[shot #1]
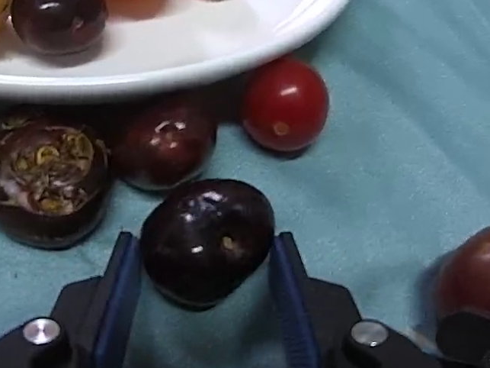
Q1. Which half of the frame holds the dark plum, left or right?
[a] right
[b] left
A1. b

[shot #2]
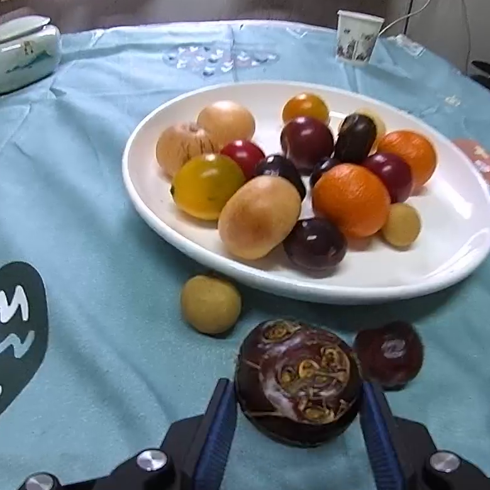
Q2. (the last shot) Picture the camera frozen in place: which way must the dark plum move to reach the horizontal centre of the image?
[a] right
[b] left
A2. b

